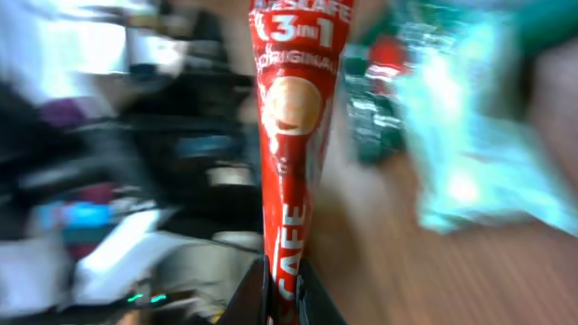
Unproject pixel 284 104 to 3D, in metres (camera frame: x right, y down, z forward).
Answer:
(-0.001, -0.015, 0.077)

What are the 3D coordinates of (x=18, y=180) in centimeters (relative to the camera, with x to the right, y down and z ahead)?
(-22.7, 1.5, 24.6)

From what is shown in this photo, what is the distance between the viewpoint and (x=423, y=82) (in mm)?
202

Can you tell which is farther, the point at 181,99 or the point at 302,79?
the point at 181,99

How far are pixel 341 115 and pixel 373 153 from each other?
2.79 inches

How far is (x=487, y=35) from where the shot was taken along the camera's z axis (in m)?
0.178

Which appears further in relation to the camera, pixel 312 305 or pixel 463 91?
pixel 463 91

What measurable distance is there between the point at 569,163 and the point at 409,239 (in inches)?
4.60

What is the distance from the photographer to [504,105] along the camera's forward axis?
17.9 cm

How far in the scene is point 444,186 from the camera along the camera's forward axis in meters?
0.190

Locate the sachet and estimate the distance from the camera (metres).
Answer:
(291, 136), 0.078 metres

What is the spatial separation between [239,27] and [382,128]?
48.1 centimetres

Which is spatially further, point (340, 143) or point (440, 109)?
point (340, 143)

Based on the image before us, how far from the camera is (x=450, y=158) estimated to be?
7.29 inches

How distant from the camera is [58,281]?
0.363 meters

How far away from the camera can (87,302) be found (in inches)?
15.70

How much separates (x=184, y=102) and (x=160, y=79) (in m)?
0.028

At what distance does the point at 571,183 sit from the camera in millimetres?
168
